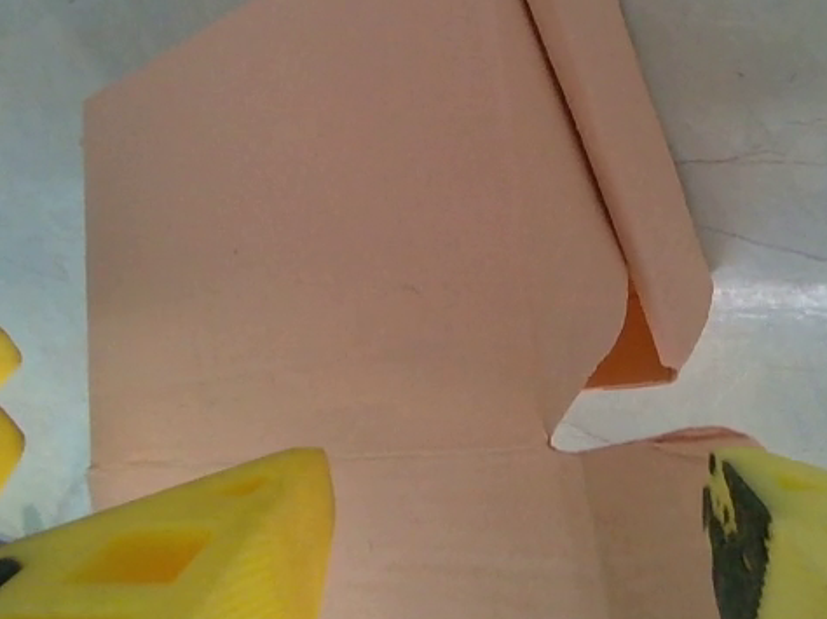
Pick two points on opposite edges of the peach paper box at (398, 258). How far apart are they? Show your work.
Physical span ~ 16.2 cm
Edges: (89, 264), (700, 254)
Span in pixels = sqrt((700 - 89)**2 + (264 - 254)**2) = 611 px
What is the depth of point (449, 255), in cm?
11.9
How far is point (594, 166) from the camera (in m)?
0.132
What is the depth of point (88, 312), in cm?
18.6
